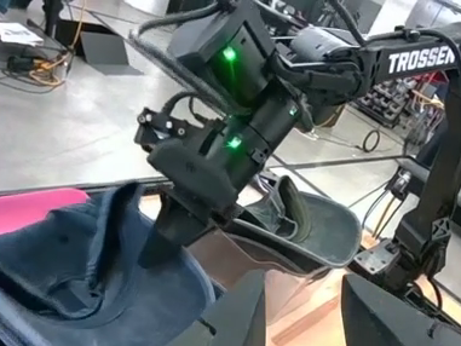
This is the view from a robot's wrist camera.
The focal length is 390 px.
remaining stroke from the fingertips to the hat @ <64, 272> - 247 mm
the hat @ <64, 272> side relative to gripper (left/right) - Left
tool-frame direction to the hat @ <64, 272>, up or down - Down
